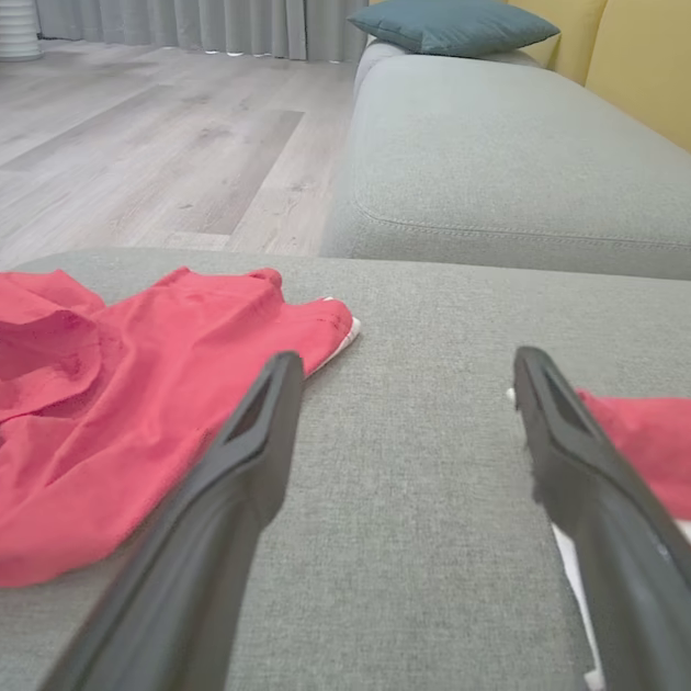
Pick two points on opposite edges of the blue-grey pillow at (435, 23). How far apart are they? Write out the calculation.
True span ≈ 64.8 cm
Edges: (350, 17), (559, 32)
Span in the image = √((559 - 350)² + (32 - 17)²) = 210 px
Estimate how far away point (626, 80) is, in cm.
121.4
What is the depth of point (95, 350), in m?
0.24
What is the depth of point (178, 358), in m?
0.26
